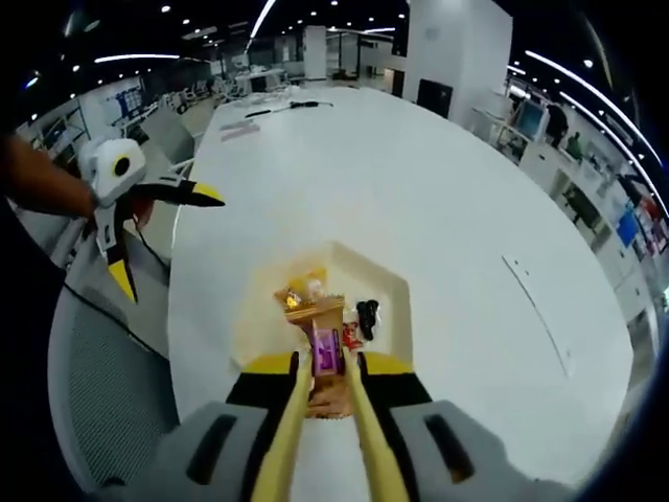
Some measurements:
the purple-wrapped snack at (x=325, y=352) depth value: 12.0 cm.
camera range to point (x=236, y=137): 64.4 cm.
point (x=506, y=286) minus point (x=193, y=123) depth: -295.9 cm.
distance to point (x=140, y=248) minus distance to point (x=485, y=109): -136.7 cm.
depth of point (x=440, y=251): 33.5 cm.
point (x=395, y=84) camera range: 259.7 cm.
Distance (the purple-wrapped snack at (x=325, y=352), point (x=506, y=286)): 35.4 cm.
